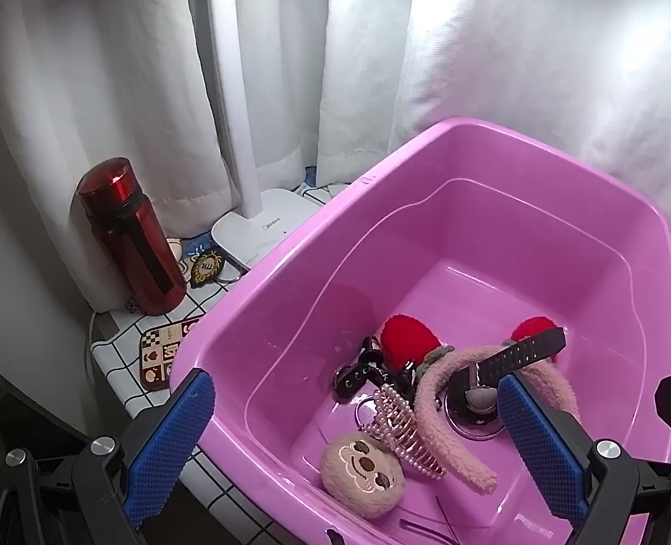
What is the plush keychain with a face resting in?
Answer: A pink plastic tub
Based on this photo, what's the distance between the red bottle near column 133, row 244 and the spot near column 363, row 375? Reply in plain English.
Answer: My estimate is 26.2 cm.
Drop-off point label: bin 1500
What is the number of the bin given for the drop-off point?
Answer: Bin 1500
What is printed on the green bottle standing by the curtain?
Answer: The bottle is red, not green.
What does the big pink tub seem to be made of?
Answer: It seems to be made of shiny, smooth plastic.
